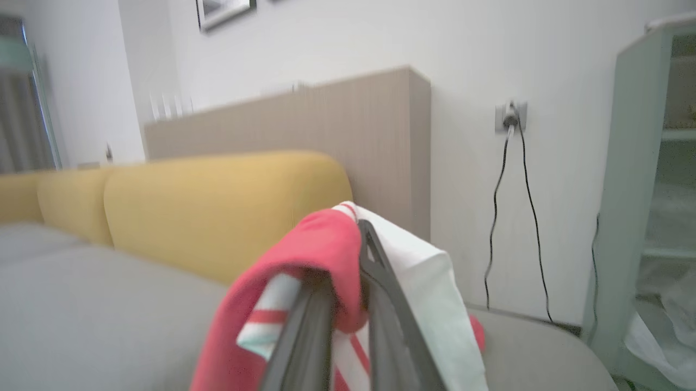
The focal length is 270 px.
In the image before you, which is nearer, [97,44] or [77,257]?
[77,257]

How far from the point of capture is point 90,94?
5.147ft

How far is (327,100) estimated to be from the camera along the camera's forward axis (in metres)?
0.819

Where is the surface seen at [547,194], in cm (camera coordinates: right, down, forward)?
(70.4, -4.5, 92.2)

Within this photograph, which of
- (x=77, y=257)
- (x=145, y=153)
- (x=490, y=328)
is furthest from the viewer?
(x=145, y=153)

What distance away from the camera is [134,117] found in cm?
136.5

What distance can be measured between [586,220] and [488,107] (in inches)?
20.50

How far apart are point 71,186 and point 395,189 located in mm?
1497

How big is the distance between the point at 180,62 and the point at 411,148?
4.957 ft

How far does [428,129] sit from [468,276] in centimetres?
62.4

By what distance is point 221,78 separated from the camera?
1.389 m

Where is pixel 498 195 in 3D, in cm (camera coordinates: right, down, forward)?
(57.0, -4.5, 99.7)

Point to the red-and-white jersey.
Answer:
(305, 244)

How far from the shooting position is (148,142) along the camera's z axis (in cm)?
135.1

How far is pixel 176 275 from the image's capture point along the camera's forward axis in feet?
2.482

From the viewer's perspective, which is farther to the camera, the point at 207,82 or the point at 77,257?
the point at 207,82

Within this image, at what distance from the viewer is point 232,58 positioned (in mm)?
1328

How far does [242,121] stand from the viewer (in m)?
1.006
